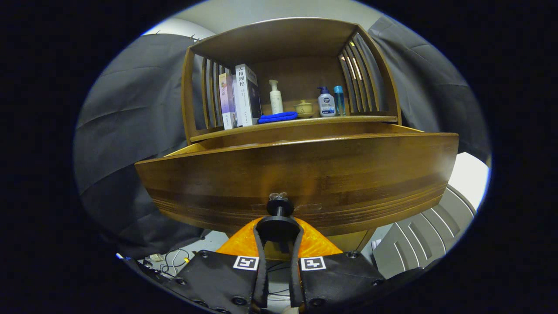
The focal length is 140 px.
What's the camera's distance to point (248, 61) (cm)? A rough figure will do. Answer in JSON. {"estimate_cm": 50}
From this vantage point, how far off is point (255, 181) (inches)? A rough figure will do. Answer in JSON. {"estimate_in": 6}
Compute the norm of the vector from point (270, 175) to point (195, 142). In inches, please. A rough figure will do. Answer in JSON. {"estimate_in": 13}
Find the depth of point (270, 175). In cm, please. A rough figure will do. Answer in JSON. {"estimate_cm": 14}
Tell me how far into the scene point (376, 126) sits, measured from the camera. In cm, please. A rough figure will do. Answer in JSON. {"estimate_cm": 28}
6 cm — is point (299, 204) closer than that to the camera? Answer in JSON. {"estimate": false}
